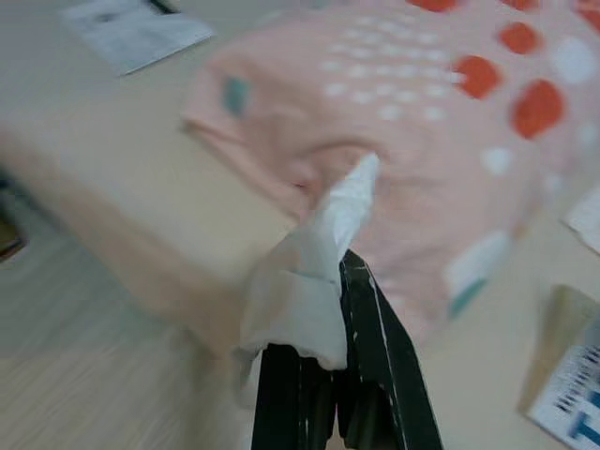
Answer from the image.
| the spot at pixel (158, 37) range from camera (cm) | 64.0 |
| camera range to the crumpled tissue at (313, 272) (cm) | 7.8 |
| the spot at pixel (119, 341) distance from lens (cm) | 82.8 |
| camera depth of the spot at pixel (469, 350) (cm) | 36.1 |
